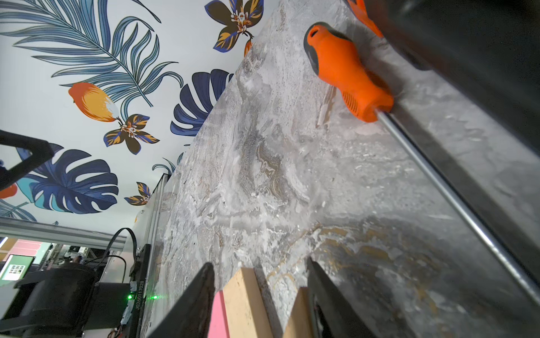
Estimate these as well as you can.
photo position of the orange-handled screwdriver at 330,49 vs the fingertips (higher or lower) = higher
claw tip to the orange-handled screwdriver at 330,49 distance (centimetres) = 14.5
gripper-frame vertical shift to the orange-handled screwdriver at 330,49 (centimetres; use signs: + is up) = 9.6
